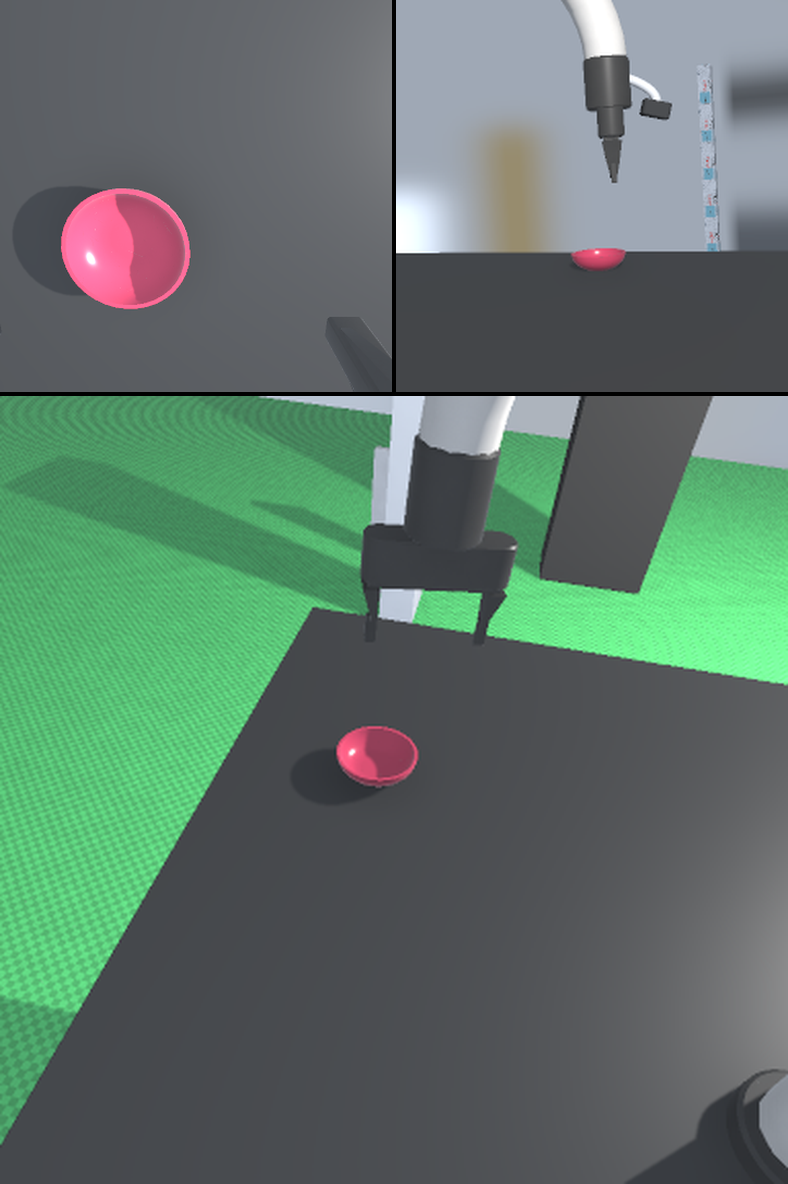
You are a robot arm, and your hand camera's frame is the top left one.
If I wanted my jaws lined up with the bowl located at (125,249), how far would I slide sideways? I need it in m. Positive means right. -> -0.04
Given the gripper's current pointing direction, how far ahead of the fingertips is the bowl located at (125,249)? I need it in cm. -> 14
